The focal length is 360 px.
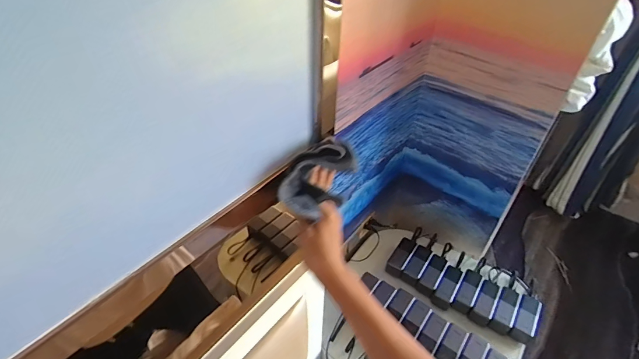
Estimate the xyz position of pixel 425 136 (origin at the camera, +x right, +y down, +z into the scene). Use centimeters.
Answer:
(34.0, -13.9, 114.6)

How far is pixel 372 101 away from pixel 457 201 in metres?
0.527

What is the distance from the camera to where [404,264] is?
43.20 inches

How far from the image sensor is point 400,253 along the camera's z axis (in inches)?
44.12

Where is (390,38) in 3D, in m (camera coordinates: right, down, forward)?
(0.158, -0.315, 0.795)

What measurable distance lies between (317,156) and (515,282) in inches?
36.92

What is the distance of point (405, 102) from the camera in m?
1.035

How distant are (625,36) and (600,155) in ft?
2.147

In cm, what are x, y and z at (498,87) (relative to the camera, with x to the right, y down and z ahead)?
(46.6, -24.0, 92.8)

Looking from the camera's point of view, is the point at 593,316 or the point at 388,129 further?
the point at 593,316

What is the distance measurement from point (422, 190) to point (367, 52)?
641 millimetres

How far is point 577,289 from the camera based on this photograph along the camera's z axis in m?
1.555

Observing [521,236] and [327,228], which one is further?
[521,236]

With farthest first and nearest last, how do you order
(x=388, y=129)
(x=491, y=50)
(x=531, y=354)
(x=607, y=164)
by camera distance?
1. (x=607, y=164)
2. (x=531, y=354)
3. (x=388, y=129)
4. (x=491, y=50)

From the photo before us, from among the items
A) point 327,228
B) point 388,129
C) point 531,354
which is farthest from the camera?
point 531,354

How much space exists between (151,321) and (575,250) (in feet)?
6.185

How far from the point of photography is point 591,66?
122.6 cm

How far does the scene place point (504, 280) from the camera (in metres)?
1.071

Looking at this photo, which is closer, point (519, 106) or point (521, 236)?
point (519, 106)

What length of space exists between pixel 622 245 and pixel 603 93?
79.5 cm

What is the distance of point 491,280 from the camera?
1.074 meters

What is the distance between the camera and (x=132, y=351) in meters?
0.995

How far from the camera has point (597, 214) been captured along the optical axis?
5.984ft
